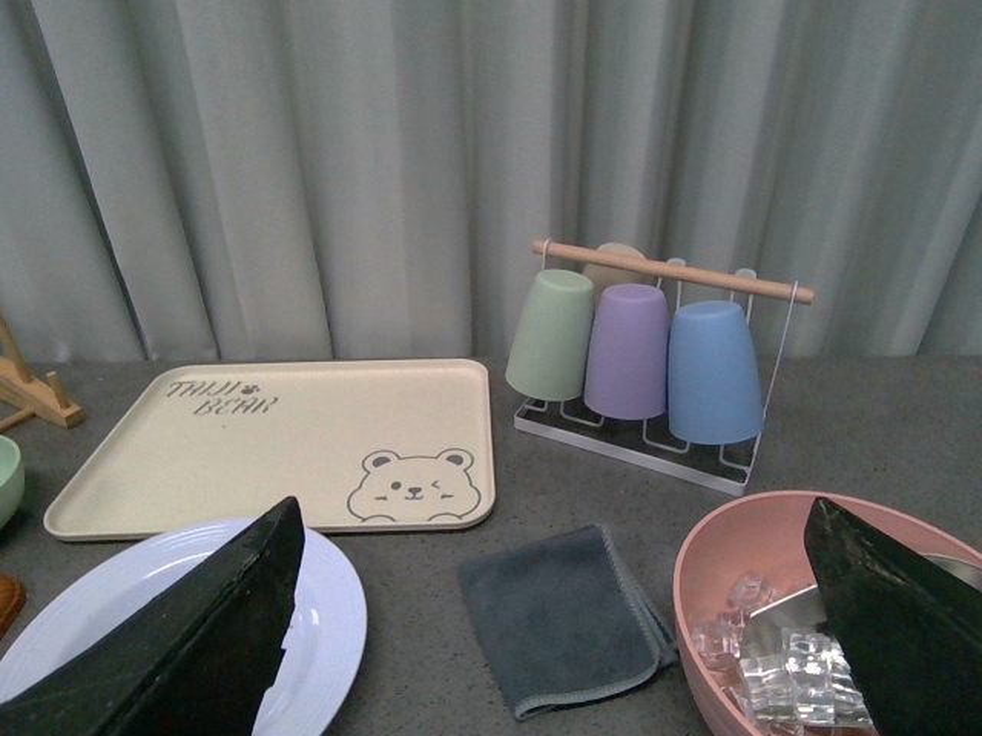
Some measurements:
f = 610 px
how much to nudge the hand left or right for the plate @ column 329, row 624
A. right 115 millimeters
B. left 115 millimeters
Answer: B. left 115 millimeters
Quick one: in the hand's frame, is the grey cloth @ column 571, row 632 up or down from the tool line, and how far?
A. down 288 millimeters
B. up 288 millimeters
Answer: A. down 288 millimeters
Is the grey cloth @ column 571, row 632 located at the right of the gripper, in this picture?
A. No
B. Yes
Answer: B. Yes
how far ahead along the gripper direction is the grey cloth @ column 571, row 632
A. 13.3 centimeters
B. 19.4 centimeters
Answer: B. 19.4 centimeters
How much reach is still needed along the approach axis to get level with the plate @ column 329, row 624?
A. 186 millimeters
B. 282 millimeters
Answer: A. 186 millimeters
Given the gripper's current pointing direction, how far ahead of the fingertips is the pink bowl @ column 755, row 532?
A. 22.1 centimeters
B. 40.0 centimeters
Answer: A. 22.1 centimeters
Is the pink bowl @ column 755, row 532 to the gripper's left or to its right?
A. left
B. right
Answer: B. right
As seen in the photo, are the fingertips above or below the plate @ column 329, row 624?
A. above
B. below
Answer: A. above
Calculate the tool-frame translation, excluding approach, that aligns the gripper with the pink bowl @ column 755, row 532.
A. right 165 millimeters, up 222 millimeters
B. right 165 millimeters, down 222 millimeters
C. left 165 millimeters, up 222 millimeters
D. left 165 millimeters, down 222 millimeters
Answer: B. right 165 millimeters, down 222 millimeters
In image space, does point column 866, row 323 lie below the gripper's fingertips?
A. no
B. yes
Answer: A. no
